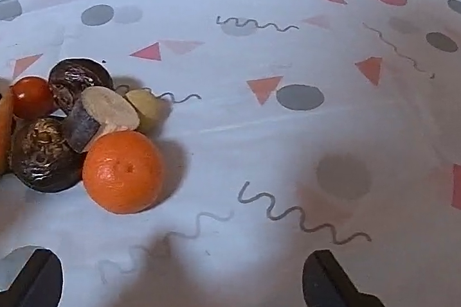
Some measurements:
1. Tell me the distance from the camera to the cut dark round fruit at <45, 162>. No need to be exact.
Approximately 8in.
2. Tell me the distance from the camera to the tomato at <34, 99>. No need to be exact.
Approximately 9in.
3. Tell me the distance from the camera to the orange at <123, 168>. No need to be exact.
Approximately 7in.
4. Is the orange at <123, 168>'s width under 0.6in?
No.
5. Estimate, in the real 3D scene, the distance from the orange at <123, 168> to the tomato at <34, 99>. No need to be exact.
Approximately 4in.
